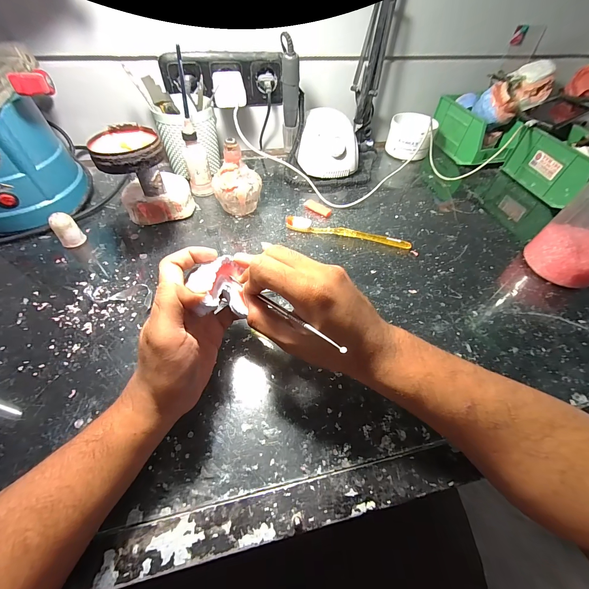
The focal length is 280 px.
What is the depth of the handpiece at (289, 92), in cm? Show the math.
Edges: (288, 32), (290, 151)
Physical span ≈ 20.4 cm
Span in the image = √((290 − 288)² + (151 − 32)²) = 119 px
Depth = focal length × physical span ÷ span in the image = 280 × 20.4 ÷ 119 = 48.0 cm
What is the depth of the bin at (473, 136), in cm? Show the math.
Edges: (435, 110), (507, 140)
Physical span ≈ 16.8 cm
Span in the image = √((507 − 435)² + (140 − 110)²) = 78 px
Depth = focal length × physical span ÷ span in the image = 280 × 16.8 ÷ 78 = 60.3 cm
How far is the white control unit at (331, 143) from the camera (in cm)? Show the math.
Edges: (327, 107), (327, 179)
Physical span ≈ 13.8 cm
Span in the image = 179 − 107 = 72 px
Depth = focal length × physical span ÷ span in the image = 280 × 13.8 ÷ 72 = 53.7 cm
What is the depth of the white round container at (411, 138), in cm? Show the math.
Edges: (388, 133), (436, 133)
Physical span ≈ 10.1 cm
Span in the image = 436 − 388 = 48 px
Depth = focal length × physical span ÷ span in the image = 280 × 10.1 ÷ 48 = 58.9 cm
